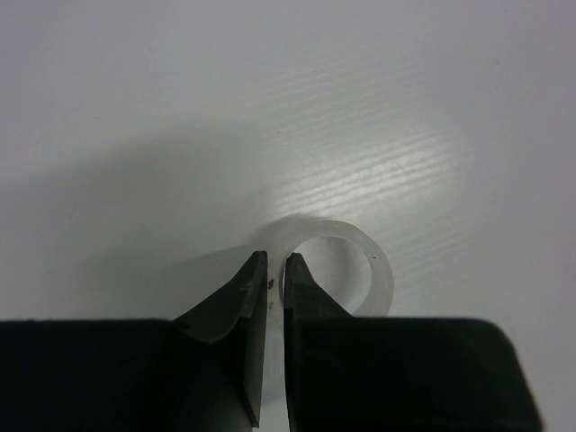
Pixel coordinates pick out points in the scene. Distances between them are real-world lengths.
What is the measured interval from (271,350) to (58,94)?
0.492 feet

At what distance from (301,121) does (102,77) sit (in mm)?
90

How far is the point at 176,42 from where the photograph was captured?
0.15 meters

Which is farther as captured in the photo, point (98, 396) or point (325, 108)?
point (325, 108)

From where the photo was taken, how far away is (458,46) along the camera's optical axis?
0.552 feet

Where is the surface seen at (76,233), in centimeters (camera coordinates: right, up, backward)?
(-9.6, -0.6, -15.6)

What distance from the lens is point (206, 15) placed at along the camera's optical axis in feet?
0.51

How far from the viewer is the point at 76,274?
0.16m

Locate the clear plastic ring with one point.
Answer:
(335,230)

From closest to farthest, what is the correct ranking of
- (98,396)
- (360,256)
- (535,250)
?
(98,396) < (360,256) < (535,250)

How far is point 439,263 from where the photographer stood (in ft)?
0.58

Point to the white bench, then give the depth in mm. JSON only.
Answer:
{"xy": [270, 81], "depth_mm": 160}

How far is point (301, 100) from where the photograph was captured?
0.16m

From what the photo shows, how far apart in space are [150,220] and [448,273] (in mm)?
147

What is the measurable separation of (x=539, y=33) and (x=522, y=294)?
5.18 inches

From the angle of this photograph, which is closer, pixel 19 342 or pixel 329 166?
pixel 19 342

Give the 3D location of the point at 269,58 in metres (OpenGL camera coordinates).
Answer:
(-0.010, 0.074, -0.159)

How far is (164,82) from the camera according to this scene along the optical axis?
155 mm

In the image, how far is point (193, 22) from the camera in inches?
6.09
